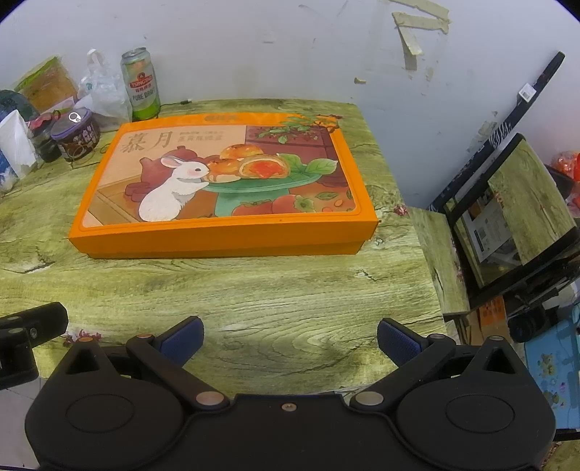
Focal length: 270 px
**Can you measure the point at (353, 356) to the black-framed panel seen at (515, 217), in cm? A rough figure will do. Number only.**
62

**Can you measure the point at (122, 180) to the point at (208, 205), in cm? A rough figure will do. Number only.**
14

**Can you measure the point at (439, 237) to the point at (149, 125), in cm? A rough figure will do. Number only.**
86

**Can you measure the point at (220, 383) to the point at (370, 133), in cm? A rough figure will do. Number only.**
53

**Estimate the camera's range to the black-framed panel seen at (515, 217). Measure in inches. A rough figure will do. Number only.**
21

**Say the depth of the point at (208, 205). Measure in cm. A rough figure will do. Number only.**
30

